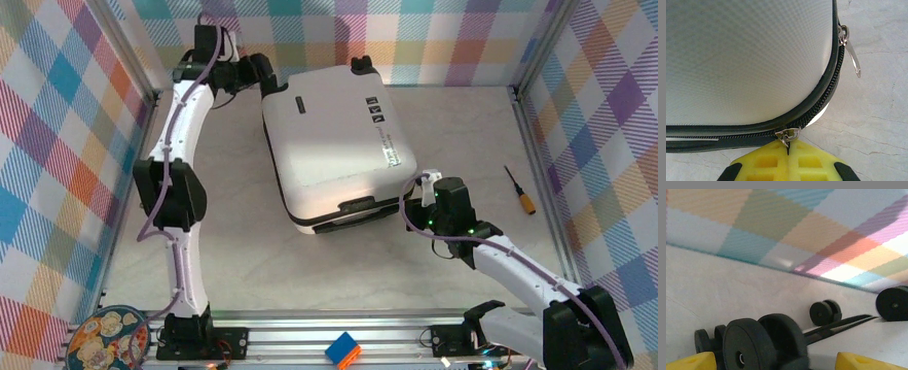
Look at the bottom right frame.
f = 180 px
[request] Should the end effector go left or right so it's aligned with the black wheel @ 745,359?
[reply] The answer is left.
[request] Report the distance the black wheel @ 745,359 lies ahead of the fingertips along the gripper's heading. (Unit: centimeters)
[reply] The black wheel @ 745,359: 2.1 cm.
